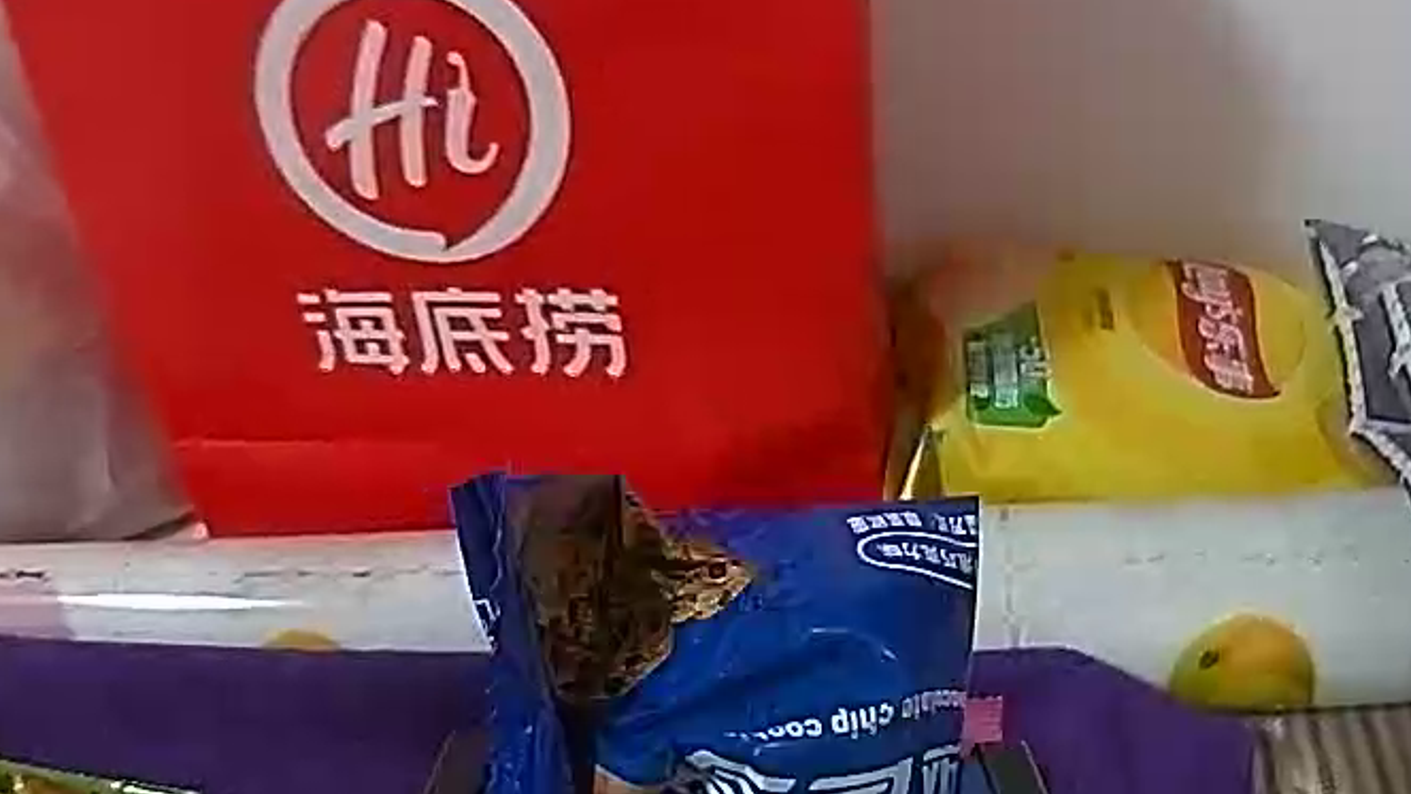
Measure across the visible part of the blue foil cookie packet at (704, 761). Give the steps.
True size ≈ 4.0 cm
Opposite edges: (489, 784), (961, 735)
Apparent size = √((961 - 489)² + (784 - 735)²) = 475 px
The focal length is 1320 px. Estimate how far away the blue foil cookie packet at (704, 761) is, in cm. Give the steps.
Depth = focal length × true size / apparent size = 1320 × 4.0 / 475 = 11.1 cm
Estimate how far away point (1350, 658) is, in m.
0.309
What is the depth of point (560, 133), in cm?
30.7
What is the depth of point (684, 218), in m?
0.317
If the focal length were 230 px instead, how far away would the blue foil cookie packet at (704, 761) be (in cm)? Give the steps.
Depth = focal length × true size / apparent size = 230 × 4.0 / 475 = 1.9 cm
